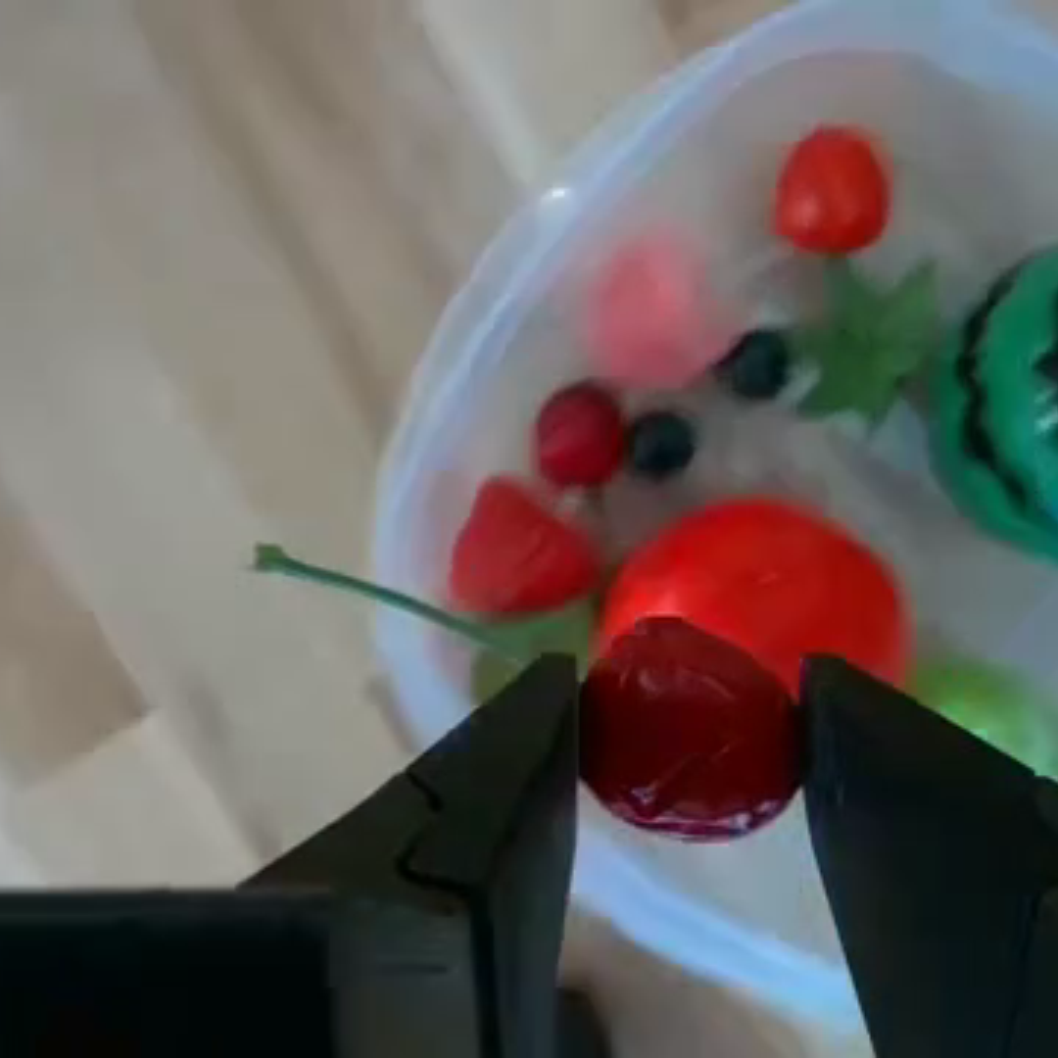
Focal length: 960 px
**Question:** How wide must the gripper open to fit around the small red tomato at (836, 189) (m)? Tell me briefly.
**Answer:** 0.023 metres or so.

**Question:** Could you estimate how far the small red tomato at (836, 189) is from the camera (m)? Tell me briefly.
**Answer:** The small red tomato at (836, 189) sits about 0.190 metres away.

